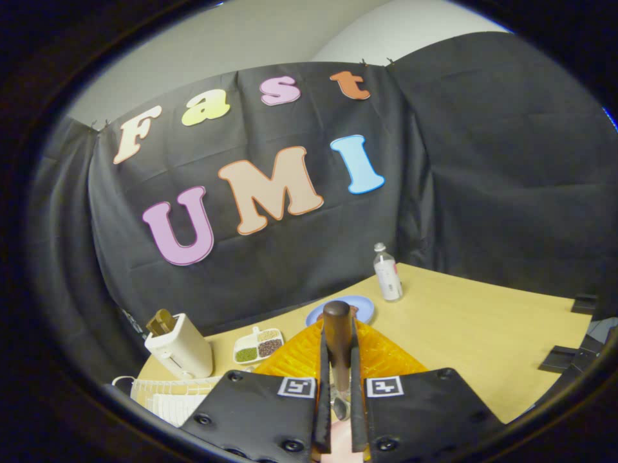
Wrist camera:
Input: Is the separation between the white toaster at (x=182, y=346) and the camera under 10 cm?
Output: No
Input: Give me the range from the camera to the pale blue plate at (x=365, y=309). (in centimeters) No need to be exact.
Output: 56
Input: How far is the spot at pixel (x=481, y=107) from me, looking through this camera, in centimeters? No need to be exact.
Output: 54
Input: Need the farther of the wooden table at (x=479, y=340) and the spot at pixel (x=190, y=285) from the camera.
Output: spot at pixel (x=190, y=285)
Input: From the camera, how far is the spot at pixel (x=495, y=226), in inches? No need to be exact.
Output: 27
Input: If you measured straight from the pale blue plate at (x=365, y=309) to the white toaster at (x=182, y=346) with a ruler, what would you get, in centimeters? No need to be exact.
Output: 53
